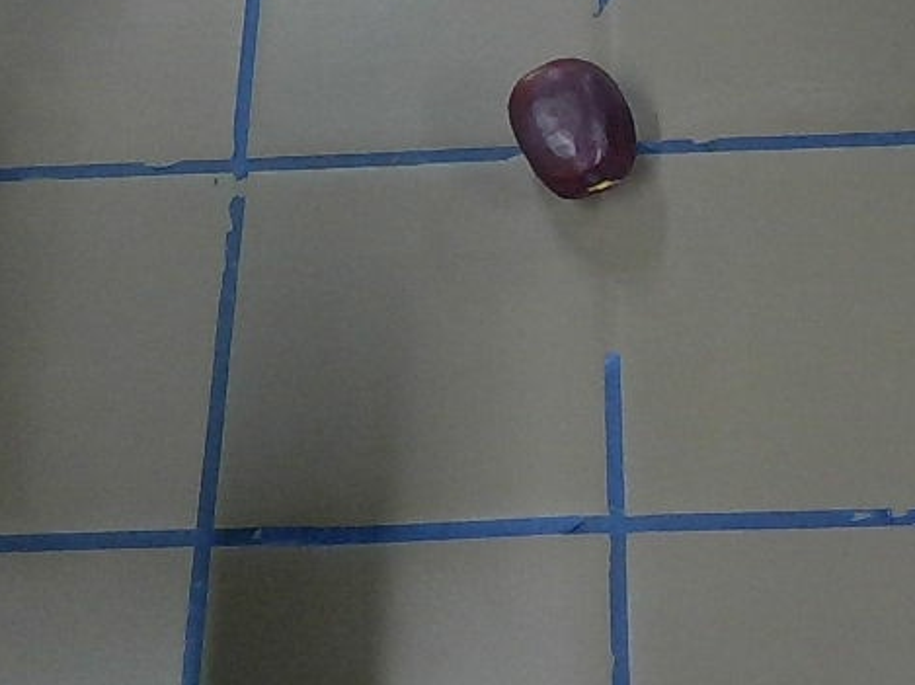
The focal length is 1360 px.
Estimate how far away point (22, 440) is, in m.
0.828
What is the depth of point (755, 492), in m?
0.789
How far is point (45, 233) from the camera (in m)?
0.880
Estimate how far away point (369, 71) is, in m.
0.916
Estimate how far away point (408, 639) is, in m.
0.766
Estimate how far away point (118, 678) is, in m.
0.768
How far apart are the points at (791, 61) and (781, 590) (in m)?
0.337
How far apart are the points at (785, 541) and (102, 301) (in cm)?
44.6
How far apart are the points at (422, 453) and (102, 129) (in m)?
0.314
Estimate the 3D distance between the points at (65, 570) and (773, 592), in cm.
41.0
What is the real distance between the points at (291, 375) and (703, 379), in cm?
25.1
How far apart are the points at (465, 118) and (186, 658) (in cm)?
36.7
